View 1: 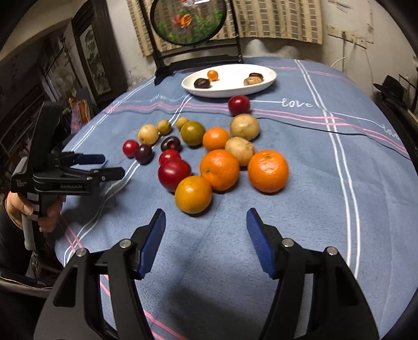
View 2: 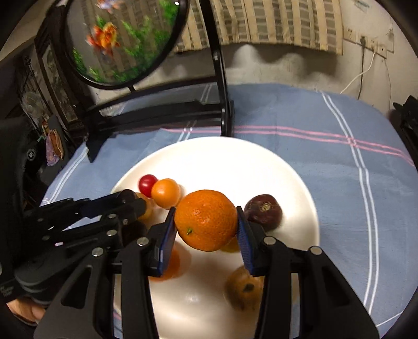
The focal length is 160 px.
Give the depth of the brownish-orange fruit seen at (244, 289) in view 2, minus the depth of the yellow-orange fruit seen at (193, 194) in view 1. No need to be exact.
-5 centimeters
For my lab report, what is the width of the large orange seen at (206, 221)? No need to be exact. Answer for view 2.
approx. 4 centimeters
